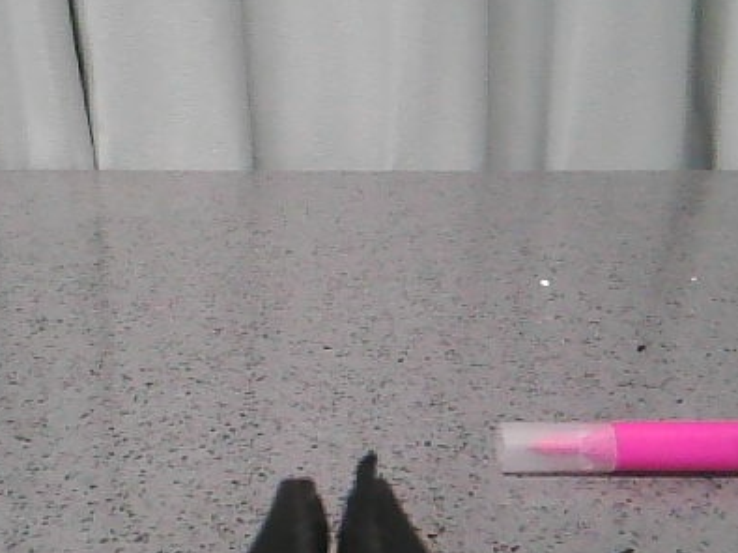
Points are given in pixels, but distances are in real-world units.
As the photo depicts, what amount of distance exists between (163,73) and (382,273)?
0.232 meters

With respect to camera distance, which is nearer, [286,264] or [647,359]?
[647,359]

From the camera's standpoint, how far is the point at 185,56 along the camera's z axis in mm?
580

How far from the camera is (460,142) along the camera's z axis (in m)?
0.615

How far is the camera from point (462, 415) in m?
0.323

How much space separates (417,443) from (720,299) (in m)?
0.189

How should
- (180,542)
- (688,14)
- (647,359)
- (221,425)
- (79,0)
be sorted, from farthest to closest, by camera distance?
1. (688,14)
2. (79,0)
3. (647,359)
4. (221,425)
5. (180,542)

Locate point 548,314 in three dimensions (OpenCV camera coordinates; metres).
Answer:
(0.078, 0.017, 0.404)

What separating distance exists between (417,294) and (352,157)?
222 mm

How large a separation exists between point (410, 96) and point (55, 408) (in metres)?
0.346

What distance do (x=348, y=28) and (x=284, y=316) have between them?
268 mm

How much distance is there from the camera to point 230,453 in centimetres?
29.7

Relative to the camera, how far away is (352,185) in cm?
58.3

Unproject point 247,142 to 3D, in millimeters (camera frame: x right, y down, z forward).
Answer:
(-82, -90, 620)

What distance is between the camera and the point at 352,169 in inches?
24.58

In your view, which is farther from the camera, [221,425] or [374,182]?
[374,182]

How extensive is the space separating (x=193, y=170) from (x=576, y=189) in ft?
0.816

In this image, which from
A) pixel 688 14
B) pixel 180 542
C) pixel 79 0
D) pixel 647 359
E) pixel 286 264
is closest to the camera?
pixel 180 542

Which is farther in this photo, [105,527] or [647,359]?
[647,359]

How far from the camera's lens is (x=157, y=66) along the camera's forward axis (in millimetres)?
581

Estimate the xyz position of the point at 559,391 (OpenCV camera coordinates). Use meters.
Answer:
(0.070, 0.042, 0.340)

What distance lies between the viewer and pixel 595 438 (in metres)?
0.289

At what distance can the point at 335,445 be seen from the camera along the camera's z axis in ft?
0.992
